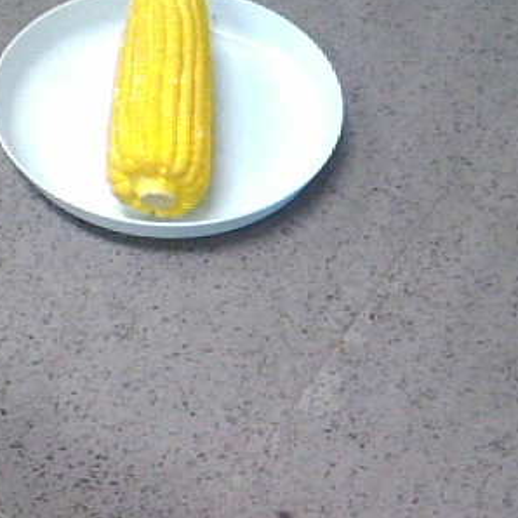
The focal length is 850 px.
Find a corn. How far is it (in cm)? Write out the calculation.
Pixel: (160, 124)
Edges: (113, 97), (211, 97)
Apparent size = 211 - 113 = 98 px
True size ≈ 4.7 cm
Depth = focal length · true size / apparent size = 850 · 4.7 / 98 = 40.8 cm
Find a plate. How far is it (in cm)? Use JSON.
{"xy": [277, 89], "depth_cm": 48.1}
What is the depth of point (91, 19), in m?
0.49
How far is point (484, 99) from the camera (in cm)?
49.5
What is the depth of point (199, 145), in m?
0.40
